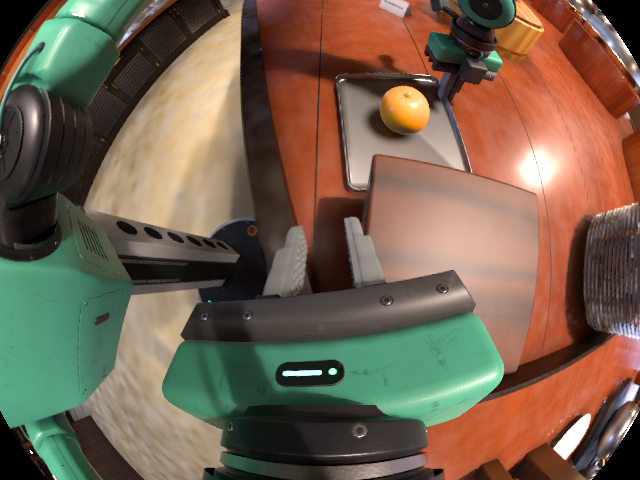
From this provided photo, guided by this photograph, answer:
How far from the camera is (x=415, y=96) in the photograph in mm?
231

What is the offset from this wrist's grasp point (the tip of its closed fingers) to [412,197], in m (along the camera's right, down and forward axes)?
(0.072, -0.030, 0.001)

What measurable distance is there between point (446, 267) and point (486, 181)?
93 millimetres

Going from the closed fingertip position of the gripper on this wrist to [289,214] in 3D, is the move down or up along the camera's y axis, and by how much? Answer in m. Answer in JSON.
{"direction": "up", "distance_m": 0.029}

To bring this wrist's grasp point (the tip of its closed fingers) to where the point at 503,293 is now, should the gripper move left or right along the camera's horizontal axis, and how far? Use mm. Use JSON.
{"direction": "right", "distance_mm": 161}

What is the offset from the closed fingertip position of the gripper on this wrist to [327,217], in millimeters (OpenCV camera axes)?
(7, -27, 142)

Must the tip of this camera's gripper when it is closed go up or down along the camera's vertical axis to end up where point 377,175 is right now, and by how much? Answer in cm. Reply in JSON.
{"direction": "up", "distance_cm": 4.8}

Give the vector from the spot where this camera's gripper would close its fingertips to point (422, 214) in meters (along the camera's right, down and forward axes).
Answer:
(0.079, -0.016, -0.001)

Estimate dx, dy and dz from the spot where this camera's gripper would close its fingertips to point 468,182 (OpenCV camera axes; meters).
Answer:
(0.129, -0.046, -0.005)

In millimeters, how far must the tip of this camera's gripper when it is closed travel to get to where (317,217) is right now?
147

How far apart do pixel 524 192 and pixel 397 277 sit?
6.55 inches

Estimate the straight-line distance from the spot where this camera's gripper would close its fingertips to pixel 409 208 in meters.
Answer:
0.071

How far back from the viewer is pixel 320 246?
30.4 centimetres

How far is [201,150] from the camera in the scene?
1.385m

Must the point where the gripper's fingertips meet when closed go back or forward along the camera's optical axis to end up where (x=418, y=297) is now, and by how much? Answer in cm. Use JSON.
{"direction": "back", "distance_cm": 9.8}

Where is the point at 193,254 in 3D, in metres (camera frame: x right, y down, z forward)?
(-0.408, 0.047, 0.624)

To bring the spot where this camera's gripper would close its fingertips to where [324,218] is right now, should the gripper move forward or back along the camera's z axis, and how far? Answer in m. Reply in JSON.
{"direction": "forward", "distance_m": 0.143}

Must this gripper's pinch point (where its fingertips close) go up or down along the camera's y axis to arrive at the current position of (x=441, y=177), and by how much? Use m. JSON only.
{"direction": "up", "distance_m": 0.049}

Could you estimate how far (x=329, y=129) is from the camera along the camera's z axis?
1.062 ft

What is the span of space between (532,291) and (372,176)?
19.7cm
